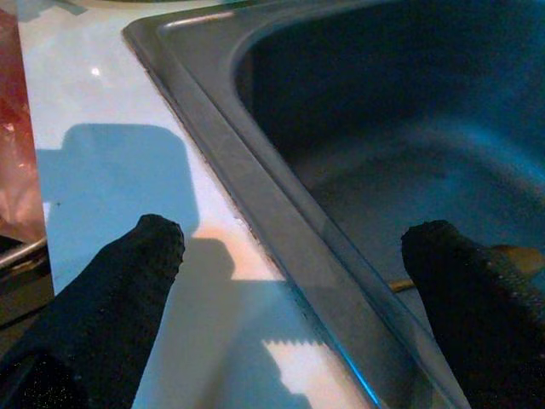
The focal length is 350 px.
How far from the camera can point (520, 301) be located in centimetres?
6.3

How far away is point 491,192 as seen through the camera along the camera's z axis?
36.8 cm

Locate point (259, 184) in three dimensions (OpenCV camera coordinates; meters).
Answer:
(-0.004, -0.006, 0.137)

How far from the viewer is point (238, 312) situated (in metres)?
0.108

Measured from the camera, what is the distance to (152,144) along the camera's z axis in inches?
6.33

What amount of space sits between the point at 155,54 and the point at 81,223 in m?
0.129

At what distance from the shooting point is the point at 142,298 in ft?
0.245

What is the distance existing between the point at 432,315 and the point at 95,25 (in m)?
0.279

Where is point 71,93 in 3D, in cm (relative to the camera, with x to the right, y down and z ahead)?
(-10.8, -5.8, 18.7)

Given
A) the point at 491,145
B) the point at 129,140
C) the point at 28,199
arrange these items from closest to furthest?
the point at 129,140 < the point at 491,145 < the point at 28,199

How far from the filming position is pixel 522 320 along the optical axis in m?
0.061

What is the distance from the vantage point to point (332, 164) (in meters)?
0.378

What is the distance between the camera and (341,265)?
0.115 m

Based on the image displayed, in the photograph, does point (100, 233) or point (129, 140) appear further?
point (129, 140)

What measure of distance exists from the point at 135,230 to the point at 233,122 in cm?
9.4

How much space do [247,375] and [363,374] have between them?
0.032m

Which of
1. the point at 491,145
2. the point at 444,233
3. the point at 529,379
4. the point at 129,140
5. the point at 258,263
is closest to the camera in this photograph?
the point at 529,379

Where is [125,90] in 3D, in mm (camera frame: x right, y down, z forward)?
(-79, -60, 189)

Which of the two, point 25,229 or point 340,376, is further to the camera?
point 25,229

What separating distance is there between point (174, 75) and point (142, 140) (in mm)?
55

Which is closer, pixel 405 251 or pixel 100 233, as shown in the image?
pixel 405 251

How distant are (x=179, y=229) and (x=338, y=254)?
0.054m

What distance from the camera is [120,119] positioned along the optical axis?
0.566 feet
